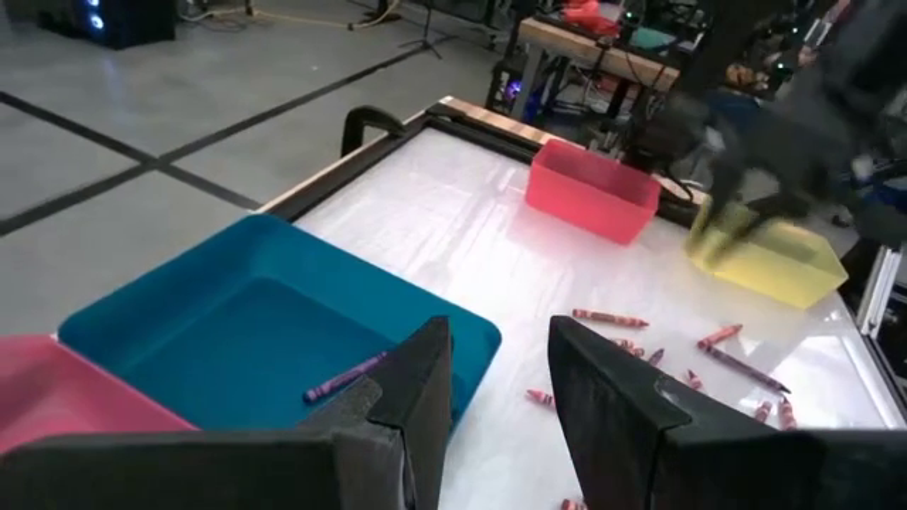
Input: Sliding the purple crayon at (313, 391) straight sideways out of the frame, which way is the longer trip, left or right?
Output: right
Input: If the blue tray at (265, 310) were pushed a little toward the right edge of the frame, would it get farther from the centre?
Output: no
